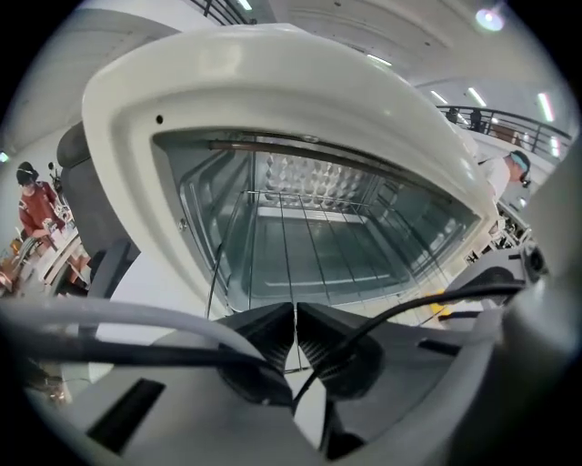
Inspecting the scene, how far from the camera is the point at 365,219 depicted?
34.2 centimetres

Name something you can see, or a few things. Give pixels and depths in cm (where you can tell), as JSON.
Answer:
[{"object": "wire rack", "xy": [299, 237]}, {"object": "baking tray", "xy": [299, 268], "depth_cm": 20.9}]

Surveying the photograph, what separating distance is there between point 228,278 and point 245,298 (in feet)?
0.096

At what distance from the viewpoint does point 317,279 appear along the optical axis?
19.6 centimetres

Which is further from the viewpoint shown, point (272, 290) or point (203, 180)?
point (272, 290)

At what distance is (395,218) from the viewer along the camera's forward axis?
0.852 feet

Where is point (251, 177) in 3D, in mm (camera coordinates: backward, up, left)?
(-271, 120, 88)

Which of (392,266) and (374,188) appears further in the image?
(374,188)

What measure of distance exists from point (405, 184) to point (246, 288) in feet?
0.708

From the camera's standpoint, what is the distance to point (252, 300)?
0.487 feet

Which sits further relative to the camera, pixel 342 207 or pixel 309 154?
pixel 342 207

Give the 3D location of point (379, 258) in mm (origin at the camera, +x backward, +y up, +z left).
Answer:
(-252, -50, -177)

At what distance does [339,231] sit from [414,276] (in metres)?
0.178

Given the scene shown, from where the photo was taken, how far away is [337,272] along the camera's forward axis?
21.1cm

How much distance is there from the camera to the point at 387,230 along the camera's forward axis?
0.917ft

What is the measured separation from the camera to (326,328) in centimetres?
6.9

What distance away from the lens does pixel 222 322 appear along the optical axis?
2.45 inches

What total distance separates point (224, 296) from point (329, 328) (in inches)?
4.41
